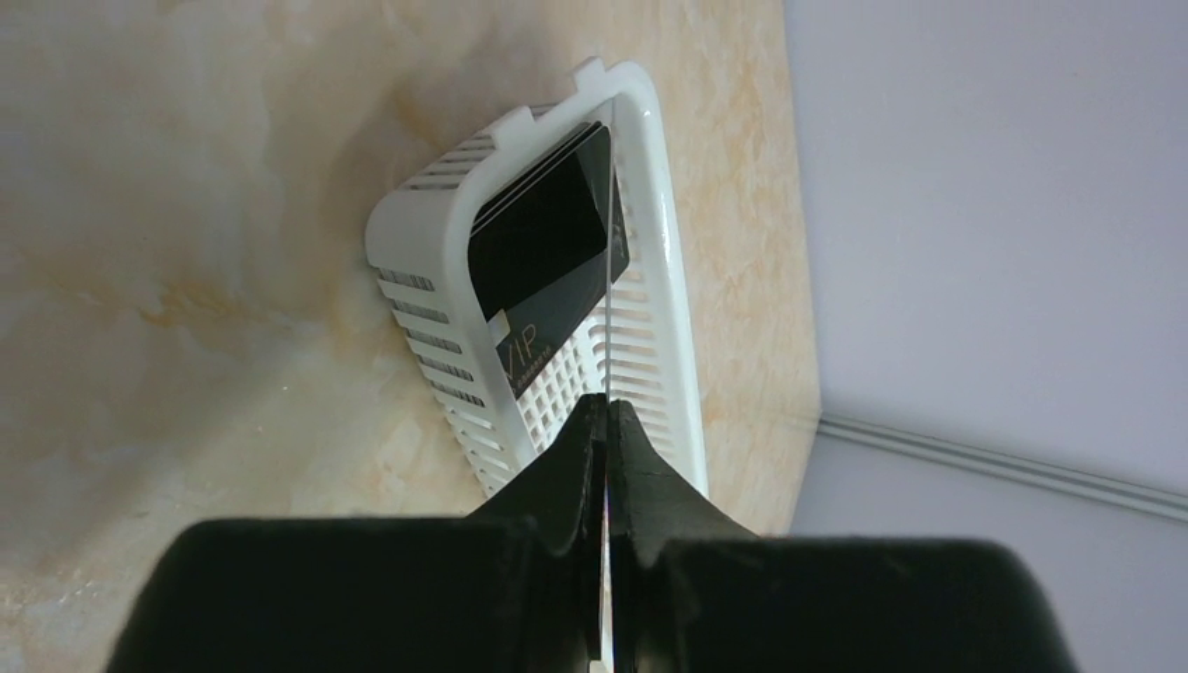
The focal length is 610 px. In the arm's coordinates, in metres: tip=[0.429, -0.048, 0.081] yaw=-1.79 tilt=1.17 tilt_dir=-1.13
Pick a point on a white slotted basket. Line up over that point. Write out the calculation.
White slotted basket: at (505, 426)
Where the gripper would land: (459, 384)
Gap right in the picture ≈ -0.005 m, after correcting for the viewing angle (in raw pixels, the point is right of the landing spot)
Gap up in the picture ≈ -0.007 m
Picture right, in the arm's axes = (cos(yaw), sin(yaw)) = (cos(-1.79), sin(-1.79)) = (-0.217, -0.976)
Picture up, in the arm's axes = (-sin(yaw), cos(yaw)) = (0.976, -0.217)
Move = gap right · picture right + gap up · picture up = -0.005 · (-0.217, -0.976) + (-0.007) · (0.976, -0.217) = (-0.006, 0.006) m
Target = tip + move = (0.429, -0.048) + (-0.006, 0.006) = (0.423, -0.042) m
Length of the move = √((-0.006)² + 0.006²) = 0.008 m
Lined up before moving (within 0.02 m)? 0.008 < 0.02, so yes
